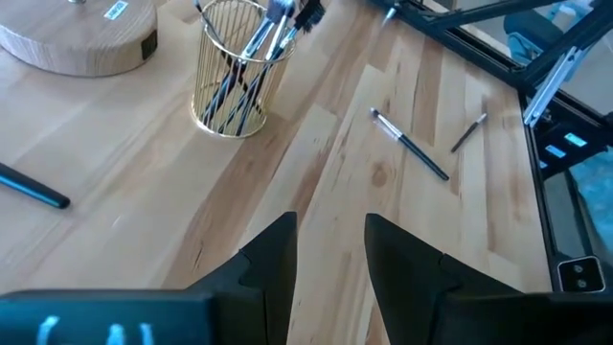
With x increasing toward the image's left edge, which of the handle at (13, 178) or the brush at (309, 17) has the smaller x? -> the brush
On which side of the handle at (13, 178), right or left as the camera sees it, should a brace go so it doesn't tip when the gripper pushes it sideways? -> left
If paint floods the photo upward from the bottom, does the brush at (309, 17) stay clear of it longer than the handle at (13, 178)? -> yes
